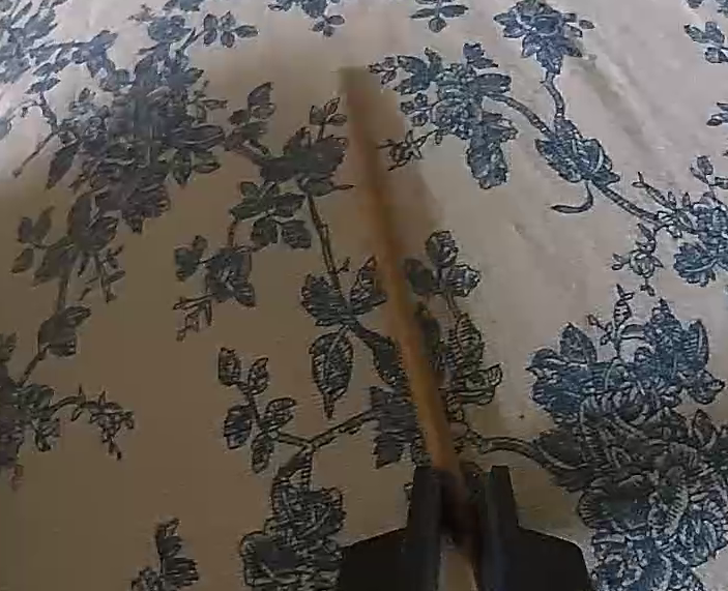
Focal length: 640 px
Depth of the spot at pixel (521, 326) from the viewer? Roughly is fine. About 14 cm.
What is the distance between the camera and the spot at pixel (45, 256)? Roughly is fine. About 18 cm.
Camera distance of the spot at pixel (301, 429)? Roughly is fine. About 14 cm.
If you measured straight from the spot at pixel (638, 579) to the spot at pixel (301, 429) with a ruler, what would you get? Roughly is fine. About 8 cm.
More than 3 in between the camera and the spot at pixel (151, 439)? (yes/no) Yes.
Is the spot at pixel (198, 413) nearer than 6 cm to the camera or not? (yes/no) No.
